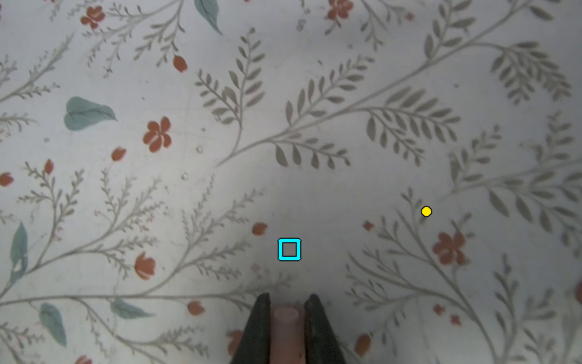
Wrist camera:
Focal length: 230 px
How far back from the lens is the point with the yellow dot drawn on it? 9.6cm
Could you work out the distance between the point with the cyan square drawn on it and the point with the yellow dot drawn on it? 6.0cm
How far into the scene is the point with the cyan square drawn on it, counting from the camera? 10.2cm
